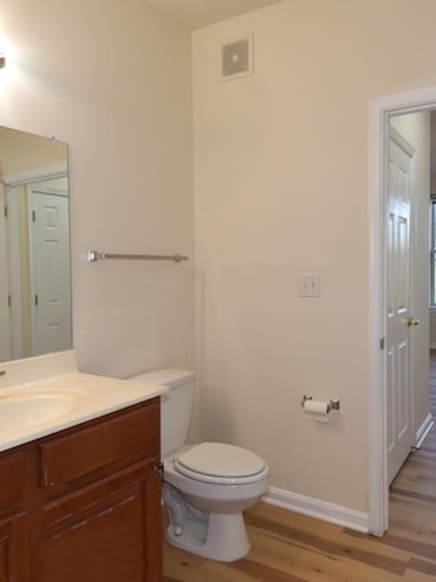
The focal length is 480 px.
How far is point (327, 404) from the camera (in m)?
2.387
